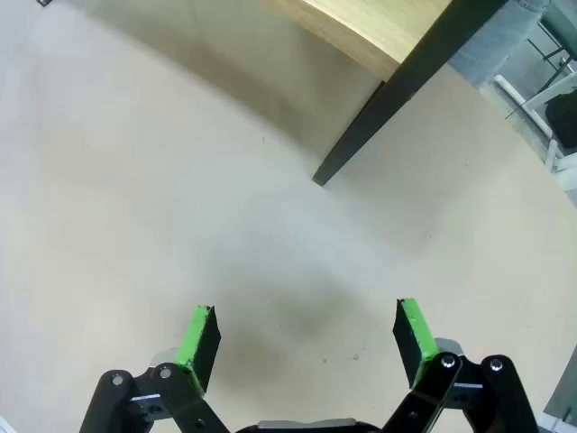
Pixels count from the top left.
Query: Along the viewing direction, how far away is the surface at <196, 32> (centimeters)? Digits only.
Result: 26.2
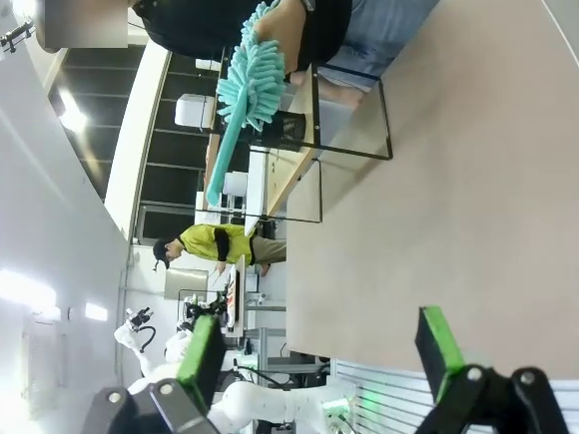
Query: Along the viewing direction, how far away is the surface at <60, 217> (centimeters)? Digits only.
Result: 291.1
